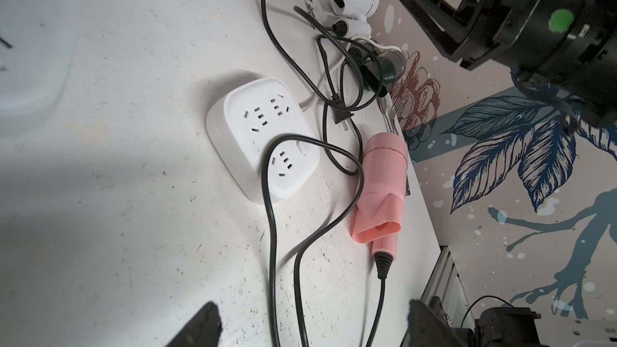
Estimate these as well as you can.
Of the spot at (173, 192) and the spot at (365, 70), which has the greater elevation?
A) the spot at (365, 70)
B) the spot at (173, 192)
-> A
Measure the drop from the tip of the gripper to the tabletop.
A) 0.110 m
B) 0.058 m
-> A
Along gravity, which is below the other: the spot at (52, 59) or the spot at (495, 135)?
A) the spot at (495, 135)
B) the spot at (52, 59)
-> B
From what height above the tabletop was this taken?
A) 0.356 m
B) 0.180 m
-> B
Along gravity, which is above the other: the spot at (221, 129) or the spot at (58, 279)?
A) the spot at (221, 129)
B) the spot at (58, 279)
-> A
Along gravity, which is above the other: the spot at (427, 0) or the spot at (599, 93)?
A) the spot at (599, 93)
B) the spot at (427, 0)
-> A
